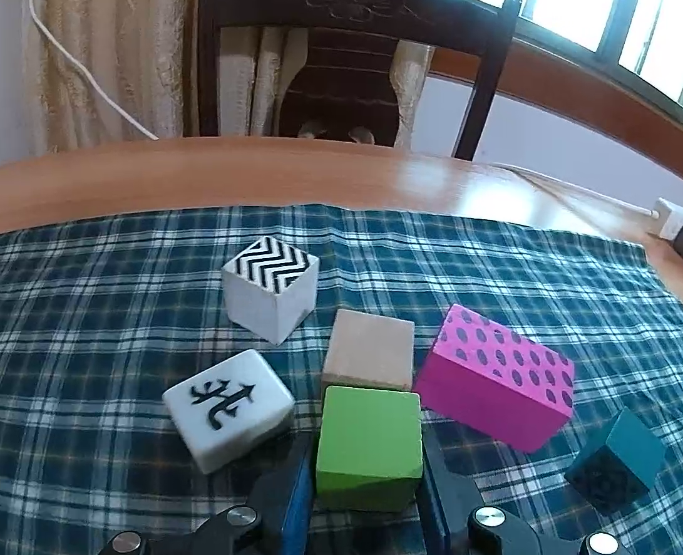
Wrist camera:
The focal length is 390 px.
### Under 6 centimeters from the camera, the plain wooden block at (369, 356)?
no

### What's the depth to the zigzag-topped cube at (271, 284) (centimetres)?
roughly 15 centimeters

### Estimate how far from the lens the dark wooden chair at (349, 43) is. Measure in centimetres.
roughly 43 centimeters

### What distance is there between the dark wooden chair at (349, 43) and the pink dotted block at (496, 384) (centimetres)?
roughly 46 centimeters

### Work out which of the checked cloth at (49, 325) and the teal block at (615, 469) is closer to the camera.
the teal block

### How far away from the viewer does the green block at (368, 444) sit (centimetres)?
roughly 10 centimeters

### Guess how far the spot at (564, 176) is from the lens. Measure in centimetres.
roughly 73 centimeters

